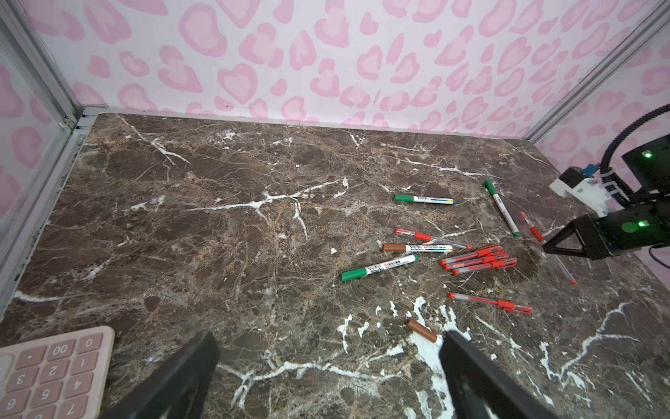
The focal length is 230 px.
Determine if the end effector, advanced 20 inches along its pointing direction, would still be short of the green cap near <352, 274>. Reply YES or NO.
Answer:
NO
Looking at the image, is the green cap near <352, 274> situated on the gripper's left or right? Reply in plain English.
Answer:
Easy: right.
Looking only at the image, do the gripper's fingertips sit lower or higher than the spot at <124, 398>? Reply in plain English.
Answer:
The gripper's fingertips are higher in the image.
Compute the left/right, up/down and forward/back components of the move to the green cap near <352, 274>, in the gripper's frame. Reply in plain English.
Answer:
Shift 1.6 inches right, 5.8 inches down and 8.1 inches forward.
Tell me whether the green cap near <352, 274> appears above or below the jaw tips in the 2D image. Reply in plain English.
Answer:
The green cap near <352, 274> appears above the jaw tips in the 2D image.
